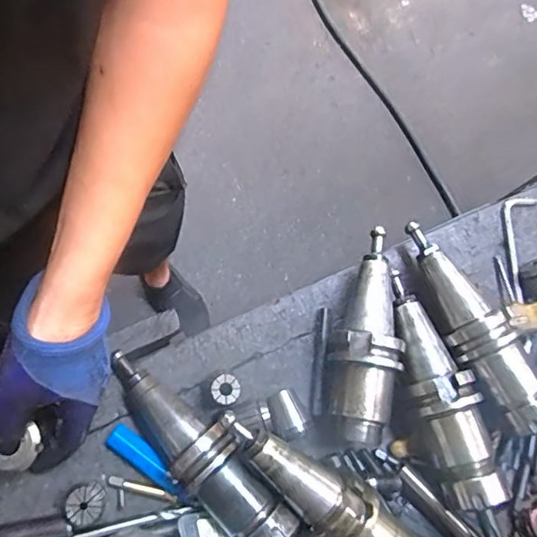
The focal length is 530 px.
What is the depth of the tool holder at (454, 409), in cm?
44.7
